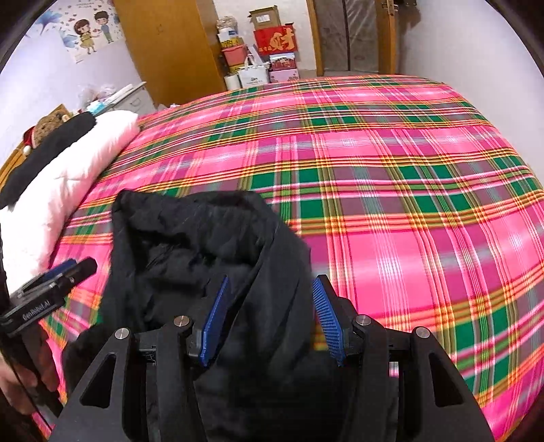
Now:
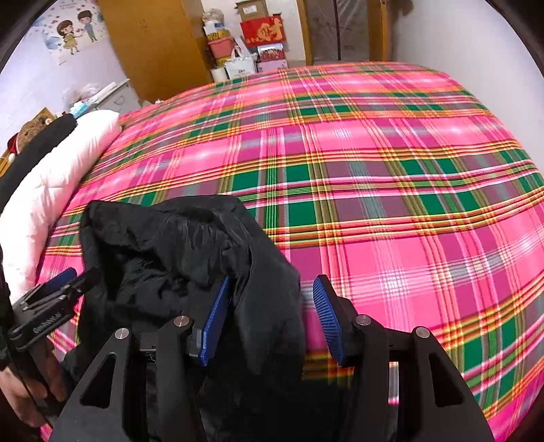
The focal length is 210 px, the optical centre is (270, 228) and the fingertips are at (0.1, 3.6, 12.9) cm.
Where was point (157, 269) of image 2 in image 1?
[185, 249]
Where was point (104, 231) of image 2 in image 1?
[134, 217]
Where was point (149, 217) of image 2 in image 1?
[178, 205]
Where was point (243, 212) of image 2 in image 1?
[263, 204]
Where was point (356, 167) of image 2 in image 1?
[359, 171]
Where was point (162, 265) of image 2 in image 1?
[190, 246]
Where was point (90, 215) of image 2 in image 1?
[121, 201]
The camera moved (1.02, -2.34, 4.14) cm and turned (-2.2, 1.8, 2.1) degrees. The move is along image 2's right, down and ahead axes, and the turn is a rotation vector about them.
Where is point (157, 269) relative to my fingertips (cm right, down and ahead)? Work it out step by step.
In image 1: (185, 249)
Lens distortion: too large to triangulate
Estimated depth: about 21.1 cm
Right of the camera: about -12.8 cm
Down from the camera: about 4.6 cm
From the fingertips = (right, down, depth) - fingertips = (-12.8, 4.6, 21.1) - (0.1, 3.6, 12.9) = (-12.9, 1.0, 8.2) cm
Is that point where the fingertips would close? no
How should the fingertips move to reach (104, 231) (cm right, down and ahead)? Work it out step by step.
In image 1: (134, 217)
Lens distortion: too large to triangulate
Estimated depth: about 20.9 cm
Right of the camera: about -21.4 cm
Down from the camera: about 0.3 cm
From the fingertips = (right, down, depth) - fingertips = (-21.4, 0.3, 20.9) - (0.1, 3.6, 12.9) = (-21.5, -3.3, 8.0) cm
Is that point where the fingertips would close? no
